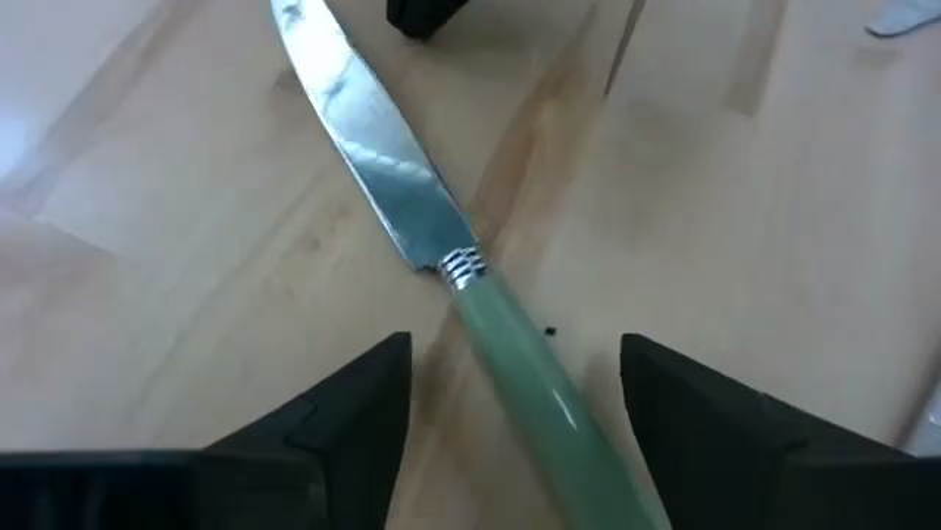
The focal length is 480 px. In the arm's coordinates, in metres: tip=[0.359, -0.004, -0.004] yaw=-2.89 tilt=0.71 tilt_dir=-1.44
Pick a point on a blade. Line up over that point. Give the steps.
Blade: at (360, 117)
Spot straight below the gripper: (518, 352)
Offset right in the picture ≈ -0.041 m
Offset up in the picture ≈ 0.062 m
Picture right, in the arm's axes = (cos(yaw), sin(yaw)) = (cos(-2.89), sin(-2.89)) = (-0.969, -0.249)
Picture up, in the arm's axes = (-sin(yaw), cos(yaw)) = (0.249, -0.969)
Move = offset right × picture right + offset up × picture up = -0.041 × (-0.969, -0.249) + 0.062 × (0.249, -0.969) = (0.055, -0.050) m
Target = tip + move = (0.359, -0.004) + (0.055, -0.050) = (0.414, -0.054) m
Distance to move = √(0.055² + (-0.050)²) = 0.074 m
Lined up already (within 0.02 m)? 0.074 ≥ 0.02, so no
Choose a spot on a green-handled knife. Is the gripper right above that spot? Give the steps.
Green-handled knife: at (590, 479)
Spot straight below the gripper: (518, 352)
Offset right in the picture ≈ 0.015 m
Offset up in the picture ≈ -0.028 m
Picture right, in the arm's axes = (cos(yaw), sin(yaw)) = (cos(-2.89), sin(-2.89)) = (-0.969, -0.249)
Picture up, in the arm's axes = (-sin(yaw), cos(yaw)) = (0.249, -0.969)
Move = offset right × picture right + offset up × picture up = 0.015 × (-0.969, -0.249) + (-0.028) × (0.249, -0.969) = (-0.022, 0.023) m
Target = tip + move = (0.359, -0.004) + (-0.022, 0.023) = (0.337, 0.019) m
Distance to move = √((-0.022)² + 0.023²) = 0.032 m
Lined up (within 0.02 m)? 0.032 ≥ 0.02, so no
